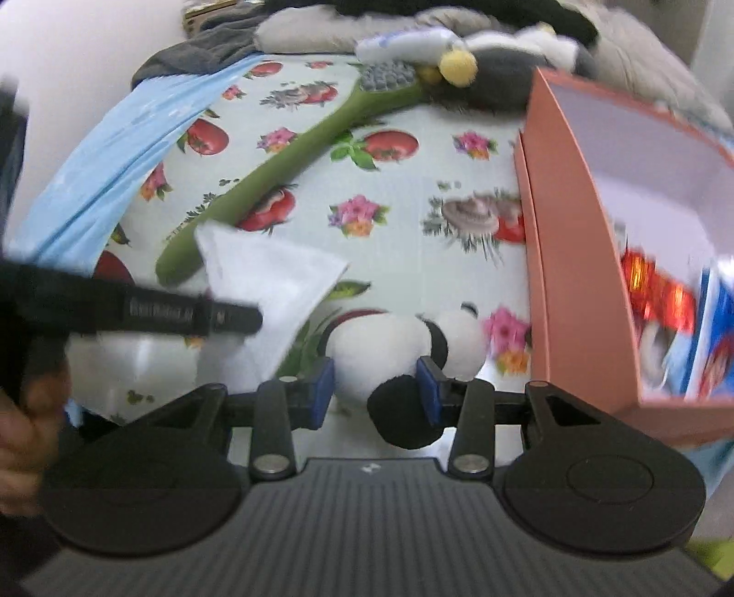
**Question:** At what distance from the camera does the spot at pixel (158, 53) appear?
**Answer:** 645 millimeters.

**Question:** Please compute the straight-line distance between the spot at pixel (491, 33) and the spot at pixel (302, 121).
**Answer:** 313 millimeters.

**Question:** The spot at pixel (491, 33) is how far from the camera?
**Answer:** 382 millimeters.

**Question:** Assess if the spot at pixel (508, 267) is at a larger distance from the camera than the spot at pixel (302, 121). Return a boolean.
**Answer:** False

**Question:** What's farther from the viewpoint: the spot at pixel (119, 143) or the spot at pixel (530, 138)?
**Answer:** The spot at pixel (119, 143).

**Question:** From the viewpoint of this shot, is the spot at pixel (608, 368) under 70 millimeters away? Return a boolean.
**Answer:** False

